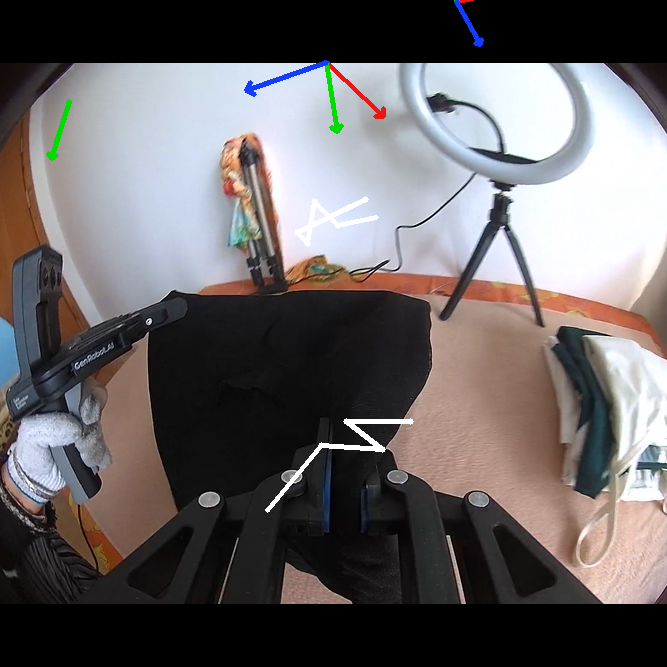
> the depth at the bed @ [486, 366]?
11.1 in
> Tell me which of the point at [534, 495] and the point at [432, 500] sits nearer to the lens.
the point at [432, 500]
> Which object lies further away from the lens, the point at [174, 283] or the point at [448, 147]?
the point at [174, 283]
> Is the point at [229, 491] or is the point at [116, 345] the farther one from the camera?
the point at [229, 491]
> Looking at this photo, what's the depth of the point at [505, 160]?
8.9 in
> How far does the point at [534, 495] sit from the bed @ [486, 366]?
6.6 in
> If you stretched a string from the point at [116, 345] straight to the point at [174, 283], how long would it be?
29.5 in
